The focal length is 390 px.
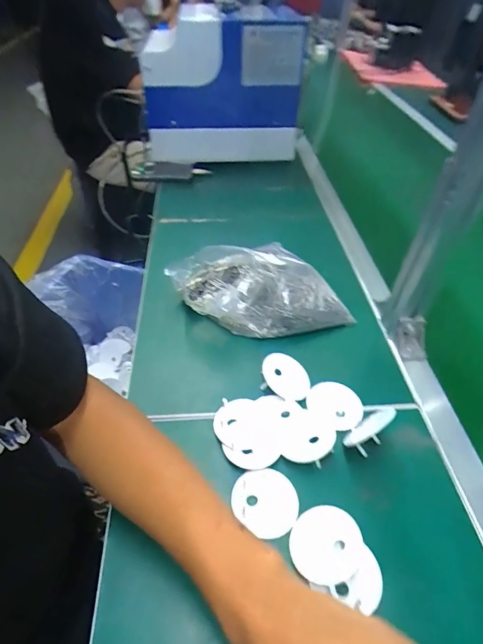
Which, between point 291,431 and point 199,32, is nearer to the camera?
point 291,431

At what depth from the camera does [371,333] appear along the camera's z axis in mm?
539

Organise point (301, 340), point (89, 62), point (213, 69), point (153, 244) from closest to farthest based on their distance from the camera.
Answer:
1. point (301, 340)
2. point (153, 244)
3. point (213, 69)
4. point (89, 62)

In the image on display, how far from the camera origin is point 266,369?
46.7 centimetres

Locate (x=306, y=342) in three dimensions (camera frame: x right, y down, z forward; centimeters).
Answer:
(8.9, 2.8, 53.2)

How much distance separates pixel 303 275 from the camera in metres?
0.561

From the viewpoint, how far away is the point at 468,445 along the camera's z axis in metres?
0.434

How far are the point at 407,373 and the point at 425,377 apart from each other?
1.00 inches

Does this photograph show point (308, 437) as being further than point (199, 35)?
No

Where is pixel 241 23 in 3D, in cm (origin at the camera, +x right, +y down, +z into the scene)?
(0.0, -51.7, 67.2)

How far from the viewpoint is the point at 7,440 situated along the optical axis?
262 millimetres

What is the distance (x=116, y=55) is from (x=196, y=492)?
1.148 m

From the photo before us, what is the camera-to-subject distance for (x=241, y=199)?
846 mm

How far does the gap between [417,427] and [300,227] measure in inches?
17.45

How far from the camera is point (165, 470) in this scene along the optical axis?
1.001ft

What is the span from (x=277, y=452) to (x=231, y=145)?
0.801m

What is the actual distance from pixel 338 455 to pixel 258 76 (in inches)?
28.96

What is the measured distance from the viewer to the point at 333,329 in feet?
1.784

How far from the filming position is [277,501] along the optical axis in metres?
0.380

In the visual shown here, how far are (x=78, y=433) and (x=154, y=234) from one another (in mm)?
456

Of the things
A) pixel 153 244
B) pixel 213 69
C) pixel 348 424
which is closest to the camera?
pixel 348 424

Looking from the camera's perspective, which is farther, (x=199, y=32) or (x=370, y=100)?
(x=370, y=100)

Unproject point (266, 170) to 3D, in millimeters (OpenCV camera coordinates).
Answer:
(54, -330, 841)
